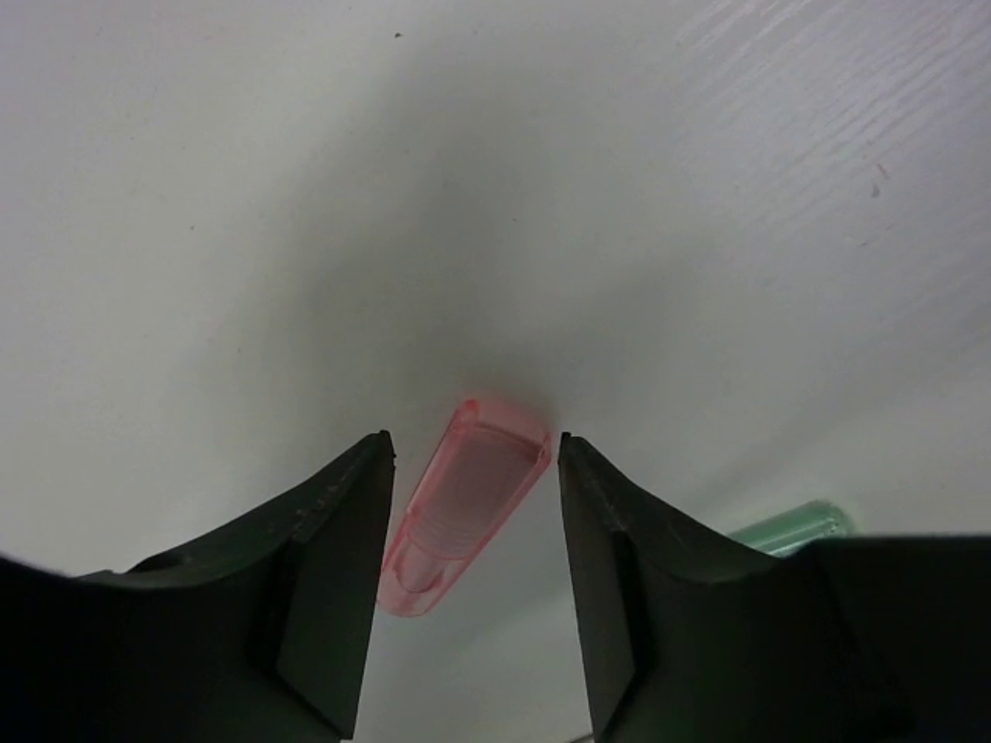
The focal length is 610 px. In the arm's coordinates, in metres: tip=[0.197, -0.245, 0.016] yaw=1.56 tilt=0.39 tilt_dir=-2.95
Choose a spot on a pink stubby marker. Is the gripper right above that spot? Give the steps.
Pink stubby marker: at (493, 452)
Spot straight below the gripper: (474, 443)
Error right in the picture ≈ 0.004 m
Error up in the picture ≈ -0.003 m
Picture right, in the arm's axes = (cos(yaw), sin(yaw)) = (cos(1.56), sin(1.56)) = (0.011, 1.000)
Picture up, in the arm's axes = (-sin(yaw), cos(yaw)) = (-1.000, 0.011)
Move = error right × picture right + error up × picture up = 0.004 × (0.011, 1.000) + (-0.003) × (-1.000, 0.011) = (0.003, 0.004) m
New position = tip + move = (0.197, -0.245) + (0.003, 0.004) = (0.200, -0.241) m
Distance to move = √(0.003² + 0.004²) = 0.005 m
Lined up (within 0.02 m)? 0.005 < 0.02, so yes
